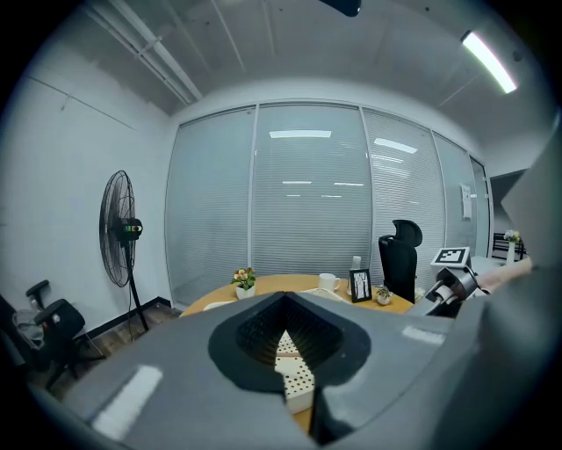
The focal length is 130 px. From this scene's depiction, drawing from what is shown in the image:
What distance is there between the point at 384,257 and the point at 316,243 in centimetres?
55.2

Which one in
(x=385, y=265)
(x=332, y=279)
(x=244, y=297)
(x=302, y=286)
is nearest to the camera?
(x=244, y=297)

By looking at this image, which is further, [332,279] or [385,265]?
[385,265]

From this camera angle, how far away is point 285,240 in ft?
3.528

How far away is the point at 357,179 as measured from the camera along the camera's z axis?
1.002 m

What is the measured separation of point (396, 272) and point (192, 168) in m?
1.978

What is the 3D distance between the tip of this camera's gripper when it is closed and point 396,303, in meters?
0.673

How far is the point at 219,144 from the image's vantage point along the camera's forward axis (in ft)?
3.692

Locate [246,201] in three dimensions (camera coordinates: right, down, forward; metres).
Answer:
(-0.304, -0.226, 1.102)

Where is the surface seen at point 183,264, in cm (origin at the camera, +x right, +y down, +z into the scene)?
(-103.4, 38.2, 119.2)

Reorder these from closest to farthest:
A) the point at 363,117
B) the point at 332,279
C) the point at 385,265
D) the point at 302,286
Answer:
the point at 332,279
the point at 302,286
the point at 385,265
the point at 363,117

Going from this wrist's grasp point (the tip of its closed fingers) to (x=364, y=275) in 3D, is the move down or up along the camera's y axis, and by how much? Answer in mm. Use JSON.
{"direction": "down", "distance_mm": 174}

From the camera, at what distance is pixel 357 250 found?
1016 mm

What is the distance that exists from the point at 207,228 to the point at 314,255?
0.993 metres

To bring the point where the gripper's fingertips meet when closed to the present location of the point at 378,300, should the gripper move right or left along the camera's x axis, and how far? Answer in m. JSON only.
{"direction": "right", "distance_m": 0.420}

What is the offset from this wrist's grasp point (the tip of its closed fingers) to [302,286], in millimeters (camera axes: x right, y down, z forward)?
(107, 270, 587)

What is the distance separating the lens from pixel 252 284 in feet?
1.736

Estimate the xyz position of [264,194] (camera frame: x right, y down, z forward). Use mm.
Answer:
(-143, -280, 1086)

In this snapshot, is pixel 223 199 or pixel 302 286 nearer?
pixel 302 286

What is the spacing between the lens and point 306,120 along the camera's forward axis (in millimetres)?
1032

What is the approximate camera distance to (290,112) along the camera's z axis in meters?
1.046

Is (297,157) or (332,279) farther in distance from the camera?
(297,157)

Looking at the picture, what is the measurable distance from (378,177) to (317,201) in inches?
24.05

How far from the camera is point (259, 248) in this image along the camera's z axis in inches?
43.33

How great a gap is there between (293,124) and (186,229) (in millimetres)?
1465

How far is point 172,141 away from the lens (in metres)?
1.178

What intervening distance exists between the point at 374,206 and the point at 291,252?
811mm
